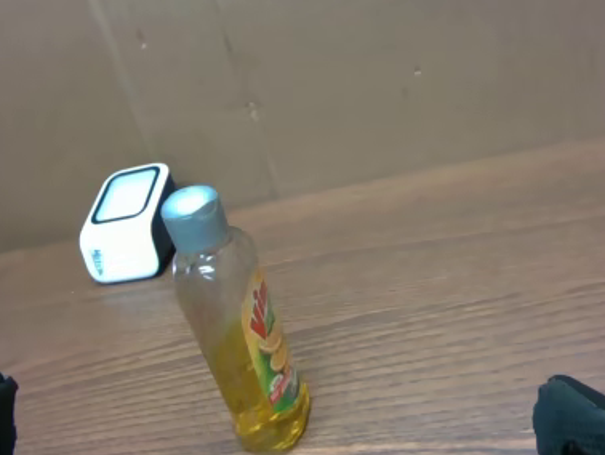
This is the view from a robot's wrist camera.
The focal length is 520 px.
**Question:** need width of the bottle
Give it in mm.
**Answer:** 46 mm

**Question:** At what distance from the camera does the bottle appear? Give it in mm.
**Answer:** 278 mm

